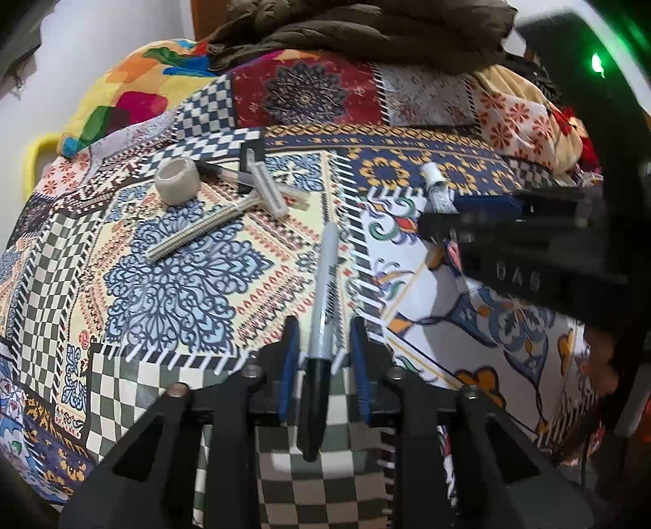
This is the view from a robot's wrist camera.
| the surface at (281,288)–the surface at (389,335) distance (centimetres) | 7 |
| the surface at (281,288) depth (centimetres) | 14 |
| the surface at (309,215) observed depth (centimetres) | 17 |
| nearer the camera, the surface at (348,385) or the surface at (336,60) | surface at (348,385) |
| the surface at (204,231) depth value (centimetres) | 16 |
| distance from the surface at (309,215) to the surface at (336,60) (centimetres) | 27 |
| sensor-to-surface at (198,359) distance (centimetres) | 12 |
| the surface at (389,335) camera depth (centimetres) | 13 |
